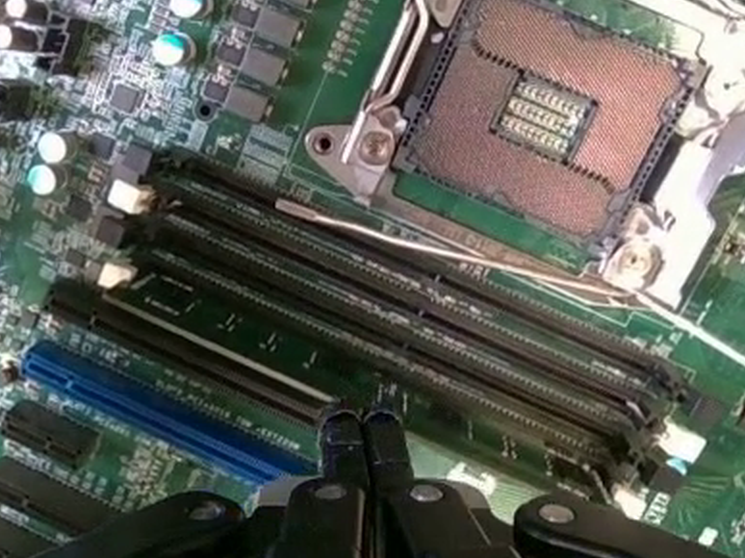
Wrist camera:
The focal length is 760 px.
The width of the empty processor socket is 6cm.
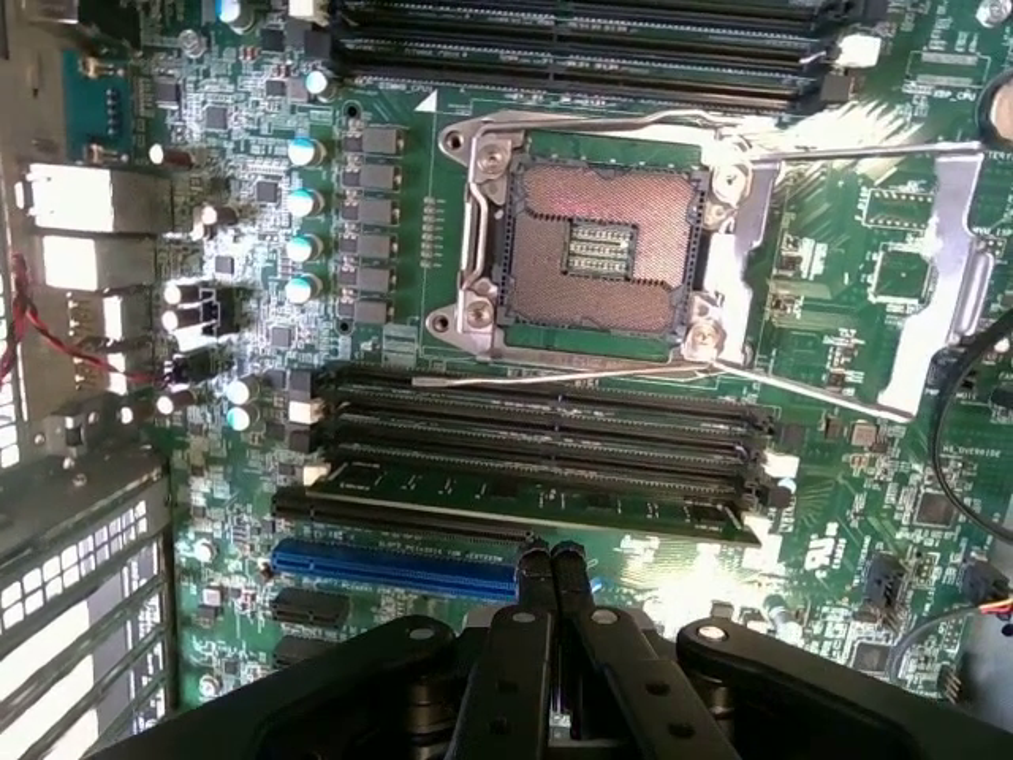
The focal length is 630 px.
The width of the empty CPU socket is 6cm.
